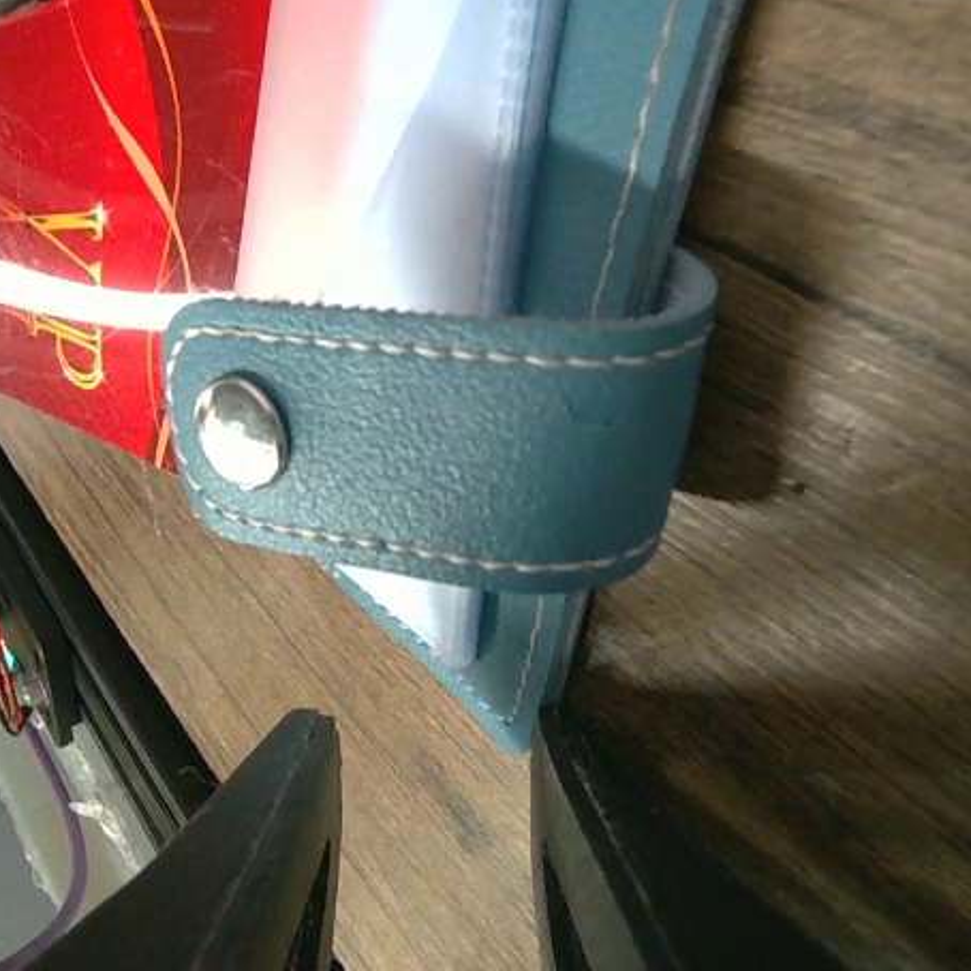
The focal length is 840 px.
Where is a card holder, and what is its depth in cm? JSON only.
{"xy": [497, 456], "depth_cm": 5.9}
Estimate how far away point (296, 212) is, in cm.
8.5
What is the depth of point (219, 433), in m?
0.068
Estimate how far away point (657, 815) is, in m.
0.068
